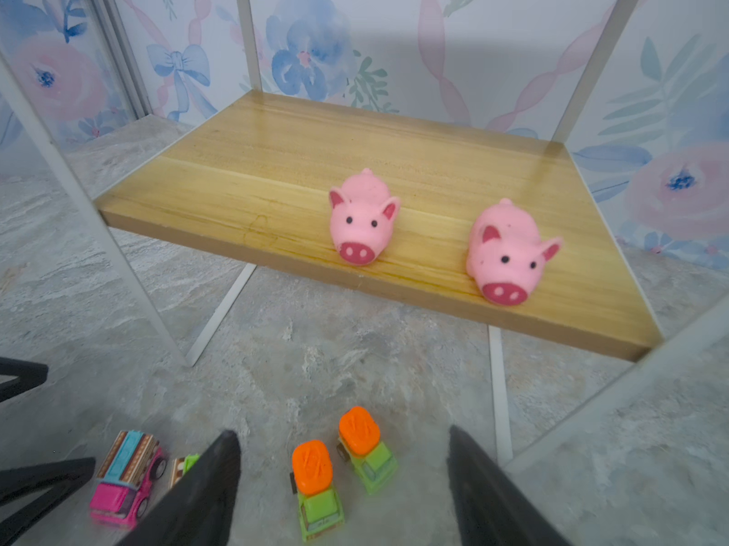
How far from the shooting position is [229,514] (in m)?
0.08

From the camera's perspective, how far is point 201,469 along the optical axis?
0.07 meters

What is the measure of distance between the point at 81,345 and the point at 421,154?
348 millimetres

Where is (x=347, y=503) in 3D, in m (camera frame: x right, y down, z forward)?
(-0.013, 0.157, 0.224)

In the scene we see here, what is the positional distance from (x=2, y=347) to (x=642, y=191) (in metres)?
0.77

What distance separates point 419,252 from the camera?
0.16 m

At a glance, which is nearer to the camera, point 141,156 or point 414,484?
point 414,484

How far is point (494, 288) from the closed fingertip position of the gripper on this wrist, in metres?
0.09

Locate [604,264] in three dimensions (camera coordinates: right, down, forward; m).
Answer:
(0.126, -0.004, 0.172)

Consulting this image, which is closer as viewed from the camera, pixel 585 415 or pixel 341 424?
pixel 585 415

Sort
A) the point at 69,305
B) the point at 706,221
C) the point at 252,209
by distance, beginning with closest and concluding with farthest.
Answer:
the point at 252,209 → the point at 69,305 → the point at 706,221

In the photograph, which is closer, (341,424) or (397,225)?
(397,225)

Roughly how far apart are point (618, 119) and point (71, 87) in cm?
87.4

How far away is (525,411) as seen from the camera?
28.7cm

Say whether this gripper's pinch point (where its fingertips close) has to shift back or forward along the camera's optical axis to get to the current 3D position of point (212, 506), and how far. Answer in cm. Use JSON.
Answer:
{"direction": "back", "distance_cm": 2.2}

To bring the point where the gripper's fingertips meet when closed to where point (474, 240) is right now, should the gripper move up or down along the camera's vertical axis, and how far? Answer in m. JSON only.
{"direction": "up", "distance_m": 0.064}

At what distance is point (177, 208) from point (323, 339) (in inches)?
7.34

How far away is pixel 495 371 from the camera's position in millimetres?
309

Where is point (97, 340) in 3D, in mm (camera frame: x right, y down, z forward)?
(-259, 61, 281)

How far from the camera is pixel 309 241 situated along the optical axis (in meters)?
0.16

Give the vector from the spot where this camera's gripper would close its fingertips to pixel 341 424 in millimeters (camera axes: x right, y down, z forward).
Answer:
(-10, 55, 133)

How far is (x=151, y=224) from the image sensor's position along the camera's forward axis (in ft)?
0.51

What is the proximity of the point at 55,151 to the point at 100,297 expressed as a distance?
9.50 inches

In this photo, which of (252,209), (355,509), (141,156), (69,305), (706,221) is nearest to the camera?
(252,209)

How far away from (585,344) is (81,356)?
0.39m

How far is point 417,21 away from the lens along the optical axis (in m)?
0.41

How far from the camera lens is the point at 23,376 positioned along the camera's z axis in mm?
209
